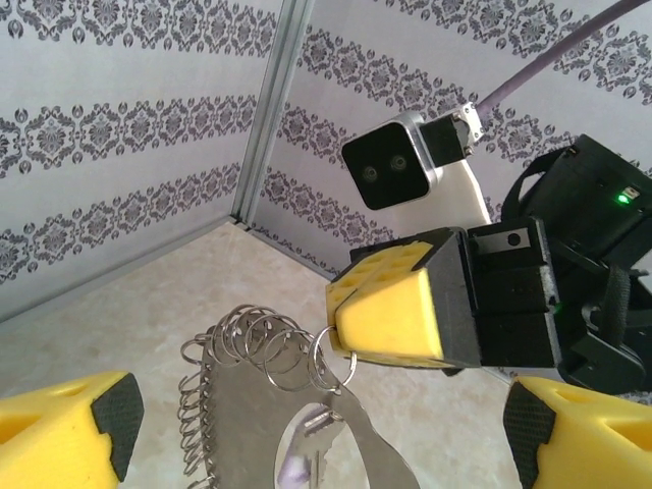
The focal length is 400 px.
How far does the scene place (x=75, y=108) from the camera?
435 mm

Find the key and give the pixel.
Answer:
(311, 452)

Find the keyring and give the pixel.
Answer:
(246, 402)

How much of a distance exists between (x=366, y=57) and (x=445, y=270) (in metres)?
0.59

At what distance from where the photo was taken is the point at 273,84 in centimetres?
72.1

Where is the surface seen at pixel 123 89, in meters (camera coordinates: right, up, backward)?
(-0.234, 0.190, -0.476)

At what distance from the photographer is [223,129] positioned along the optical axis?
2.266 feet

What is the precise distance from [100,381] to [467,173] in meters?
0.18

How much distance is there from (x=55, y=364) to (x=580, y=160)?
0.52 meters

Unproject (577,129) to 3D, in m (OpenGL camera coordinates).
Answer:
(0.368, 0.168, -0.565)

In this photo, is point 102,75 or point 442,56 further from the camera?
point 442,56

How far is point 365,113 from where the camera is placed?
27.18 inches

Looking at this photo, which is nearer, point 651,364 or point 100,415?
point 100,415

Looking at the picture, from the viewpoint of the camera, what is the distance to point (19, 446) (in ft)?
0.20

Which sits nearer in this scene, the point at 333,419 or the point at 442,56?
the point at 333,419

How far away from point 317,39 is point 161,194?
0.37 m

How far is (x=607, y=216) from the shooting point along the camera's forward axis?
0.712 ft

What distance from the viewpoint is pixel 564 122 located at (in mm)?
569

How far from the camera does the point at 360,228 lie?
2.539ft
